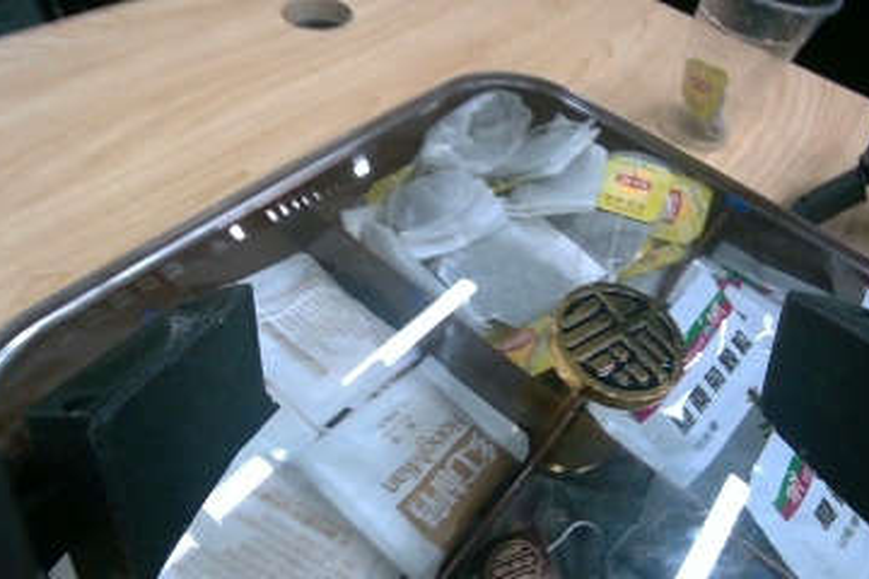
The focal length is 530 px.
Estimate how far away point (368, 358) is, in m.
0.183
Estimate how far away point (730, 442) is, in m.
0.163
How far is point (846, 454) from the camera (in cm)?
7.6
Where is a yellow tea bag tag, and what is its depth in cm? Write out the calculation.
Pixel: (636, 186)
Edge pixels: (605, 180), (665, 197)
Apparent span = √((665 − 605)² + (197 − 180)²) = 62 px
Actual span ≈ 2.5 cm
Distance = focal length × actual span ÷ apparent span = 530 × 2.5 ÷ 62 = 21.4 cm
